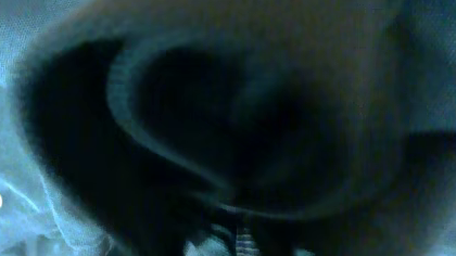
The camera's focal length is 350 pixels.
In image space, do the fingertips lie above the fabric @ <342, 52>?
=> No.
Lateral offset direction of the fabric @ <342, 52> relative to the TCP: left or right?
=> From what I can see, right.
